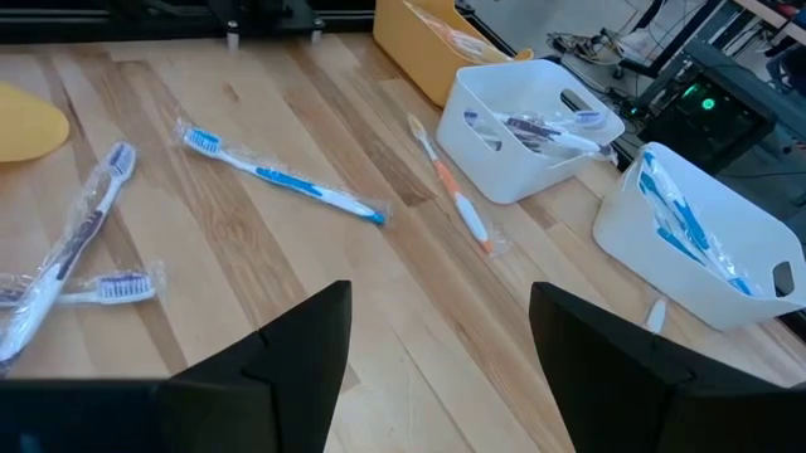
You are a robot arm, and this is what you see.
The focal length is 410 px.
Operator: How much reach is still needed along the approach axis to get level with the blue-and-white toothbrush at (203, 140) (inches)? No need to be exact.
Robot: approx. 10 inches
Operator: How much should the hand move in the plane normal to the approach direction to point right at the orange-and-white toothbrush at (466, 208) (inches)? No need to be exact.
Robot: right: 2 inches, down: 3 inches
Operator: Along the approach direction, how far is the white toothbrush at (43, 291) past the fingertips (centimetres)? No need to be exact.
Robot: approx. 11 centimetres
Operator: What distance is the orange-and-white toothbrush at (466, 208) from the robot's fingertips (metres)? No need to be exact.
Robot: approx. 0.31 metres
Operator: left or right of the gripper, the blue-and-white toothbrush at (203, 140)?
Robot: left
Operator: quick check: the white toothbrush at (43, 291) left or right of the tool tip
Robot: left
